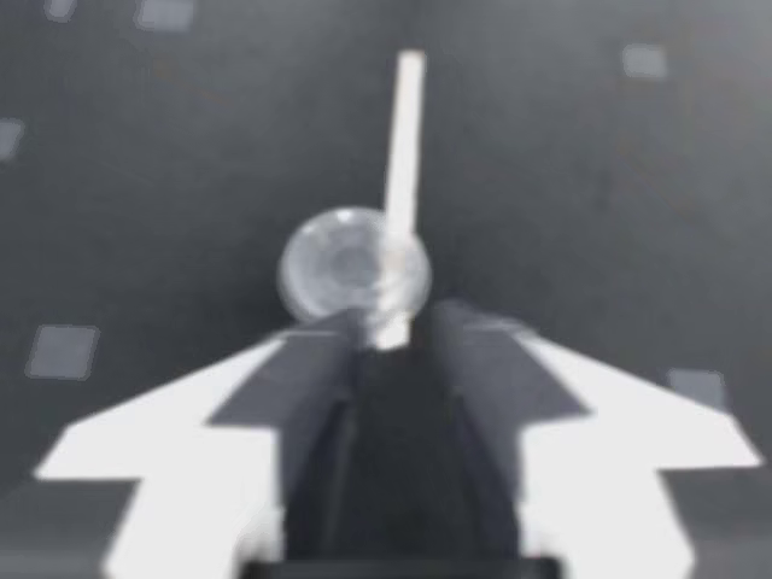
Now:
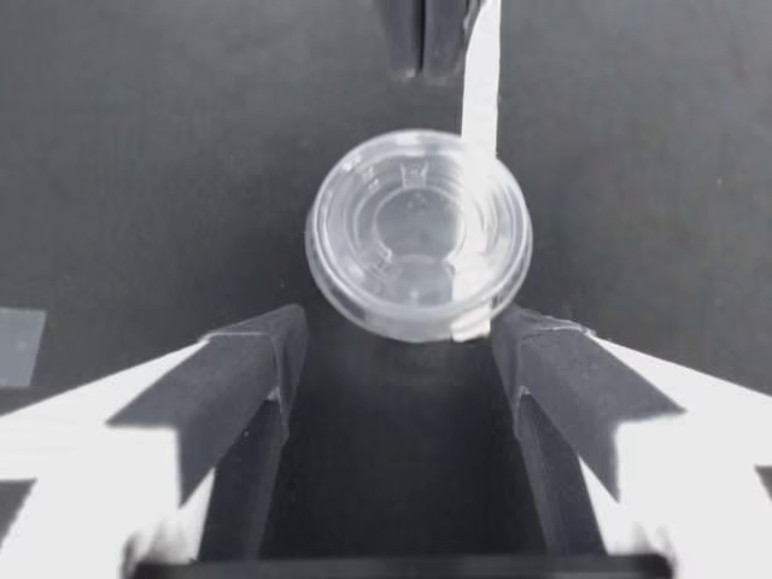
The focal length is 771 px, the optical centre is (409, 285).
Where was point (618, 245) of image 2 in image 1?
[493, 287]
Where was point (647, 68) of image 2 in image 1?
[517, 168]
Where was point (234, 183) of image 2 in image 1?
[228, 243]
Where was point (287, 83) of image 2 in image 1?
[266, 176]
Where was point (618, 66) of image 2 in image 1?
[497, 167]
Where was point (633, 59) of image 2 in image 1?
[508, 162]
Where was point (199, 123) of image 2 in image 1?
[203, 202]
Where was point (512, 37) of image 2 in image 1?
[424, 146]
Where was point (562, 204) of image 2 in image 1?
[456, 259]
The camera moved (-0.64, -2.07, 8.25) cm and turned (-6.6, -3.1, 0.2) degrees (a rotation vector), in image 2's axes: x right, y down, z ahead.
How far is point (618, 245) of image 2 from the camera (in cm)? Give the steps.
In image 1: (493, 287)
Lens distortion: small
With the camera's turn undone = (493, 287) rotated by (6.6, 3.1, -0.2) degrees = (536, 197)
Disparity in x = 536 − 618 = -82 px
Pixels from centre = 536 − 409 = 127 px
Depth = (focal length × move right − pixels from centre × move ahead) / disparity = (771 × (-0.64) − 127 × 8.25) / (-82) = (-493.44 − 1047.75) / (-82) = -1541.19 / (-82) = 18.8 cm
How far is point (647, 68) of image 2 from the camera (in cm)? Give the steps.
In image 1: (517, 168)
Lens distortion: small
With the camera's turn undone = (517, 168) rotated by (6.6, 3.1, -0.2) degrees = (563, 73)
Disparity in x = 563 − 647 = -84 px
Pixels from centre = 563 − 409 = 154 px
Depth = (focal length × move right − pixels from centre × move ahead) / disparity = (771 × (-0.64) − 154 × 8.25) / (-84) = (-493.44 − 1270.5) / (-84) = -1763.94 / (-84) = 21.0 cm
